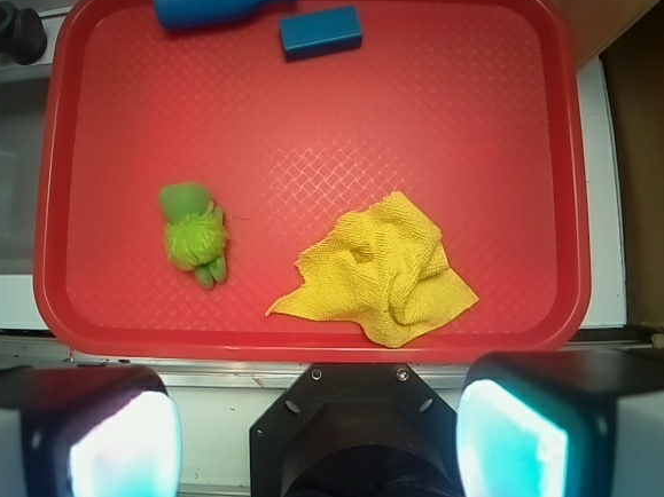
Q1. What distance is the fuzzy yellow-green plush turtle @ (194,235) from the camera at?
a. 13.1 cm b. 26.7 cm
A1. b. 26.7 cm

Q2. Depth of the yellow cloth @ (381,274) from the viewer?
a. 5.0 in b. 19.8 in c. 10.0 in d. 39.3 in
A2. c. 10.0 in

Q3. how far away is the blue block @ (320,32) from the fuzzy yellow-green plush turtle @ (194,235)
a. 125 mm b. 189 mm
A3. b. 189 mm

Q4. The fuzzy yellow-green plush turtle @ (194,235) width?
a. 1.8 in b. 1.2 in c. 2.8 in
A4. a. 1.8 in

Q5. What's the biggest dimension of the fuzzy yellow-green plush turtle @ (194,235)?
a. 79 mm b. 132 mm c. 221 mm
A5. a. 79 mm

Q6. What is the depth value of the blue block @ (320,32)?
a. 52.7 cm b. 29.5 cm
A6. b. 29.5 cm

